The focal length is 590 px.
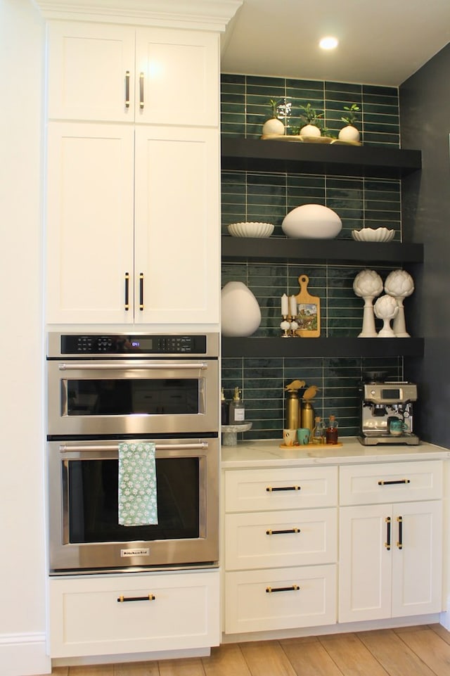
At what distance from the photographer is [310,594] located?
2672 mm

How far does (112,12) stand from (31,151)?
659mm

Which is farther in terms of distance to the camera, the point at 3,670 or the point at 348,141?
the point at 348,141

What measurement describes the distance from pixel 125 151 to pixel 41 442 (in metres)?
1.28

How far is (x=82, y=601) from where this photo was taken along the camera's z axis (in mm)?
2434

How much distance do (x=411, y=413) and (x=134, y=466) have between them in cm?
146

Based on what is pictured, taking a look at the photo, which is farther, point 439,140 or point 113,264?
point 439,140

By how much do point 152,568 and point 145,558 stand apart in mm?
49

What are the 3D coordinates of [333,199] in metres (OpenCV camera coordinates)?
(0.59, -0.75, 3.22)

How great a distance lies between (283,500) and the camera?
2.66 meters

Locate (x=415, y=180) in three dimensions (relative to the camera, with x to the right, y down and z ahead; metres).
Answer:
(1.01, -0.84, 3.15)

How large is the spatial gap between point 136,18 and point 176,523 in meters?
2.12

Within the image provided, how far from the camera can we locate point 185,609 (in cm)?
250

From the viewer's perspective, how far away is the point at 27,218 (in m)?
2.52

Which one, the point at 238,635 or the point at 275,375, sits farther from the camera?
the point at 275,375

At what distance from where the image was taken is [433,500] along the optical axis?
2.80 meters

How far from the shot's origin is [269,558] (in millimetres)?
2643

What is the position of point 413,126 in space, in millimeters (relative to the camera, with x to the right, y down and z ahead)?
(998, -1119, 3141)

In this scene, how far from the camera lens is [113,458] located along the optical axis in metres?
2.43

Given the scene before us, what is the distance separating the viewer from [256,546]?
2.64 meters

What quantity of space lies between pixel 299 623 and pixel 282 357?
1.25 metres
